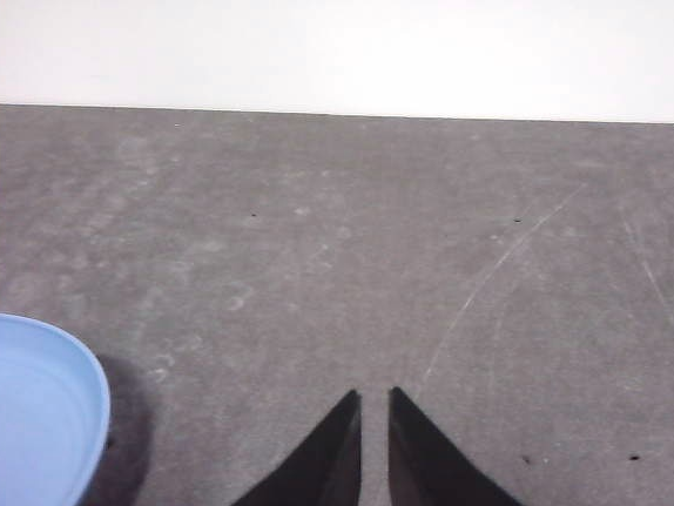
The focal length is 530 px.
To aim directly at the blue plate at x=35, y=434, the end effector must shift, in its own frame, down.
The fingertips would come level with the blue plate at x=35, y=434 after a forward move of 10.0cm.
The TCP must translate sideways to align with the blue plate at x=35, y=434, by 15.7cm to the left.
